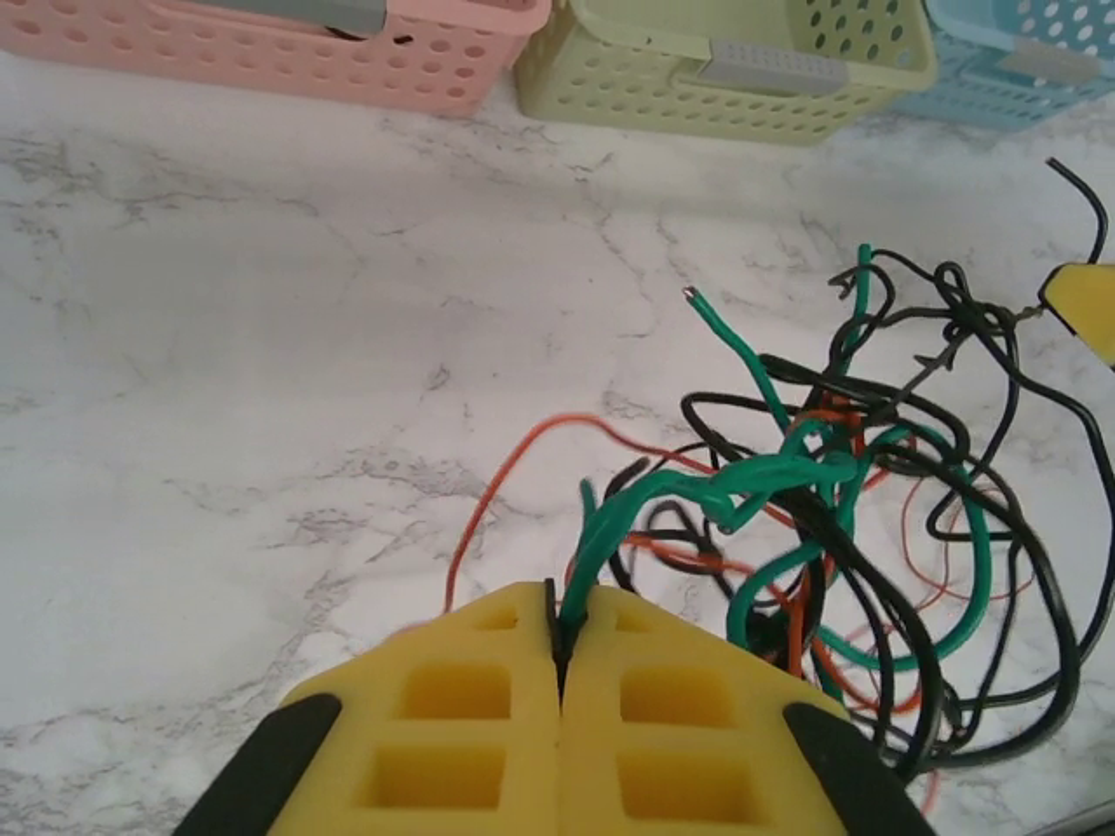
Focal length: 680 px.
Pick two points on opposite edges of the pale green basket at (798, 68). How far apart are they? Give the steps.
Physical span ≈ 21.4 cm
Edge pixels: (516, 72), (936, 72)
Apparent span = 936 - 516 = 420 px
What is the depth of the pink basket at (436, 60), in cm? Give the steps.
Physical span ≈ 18.8 cm
Edge pixels: (39, 58), (514, 58)
Apparent span = 514 - 39 = 475 px
Distance = focal length · physical span / apparent span = 680 · 18.8 / 475 = 26.9 cm
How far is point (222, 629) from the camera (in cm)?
25.9
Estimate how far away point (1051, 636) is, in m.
0.421
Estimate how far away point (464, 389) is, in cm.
31.1
